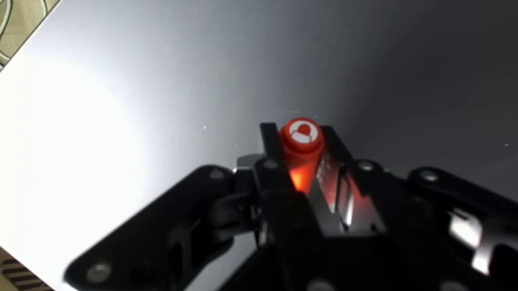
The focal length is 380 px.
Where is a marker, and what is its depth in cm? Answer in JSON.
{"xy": [302, 148], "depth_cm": 15.2}
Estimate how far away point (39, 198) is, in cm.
28.2
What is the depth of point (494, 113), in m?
0.211
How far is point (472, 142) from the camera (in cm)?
21.9
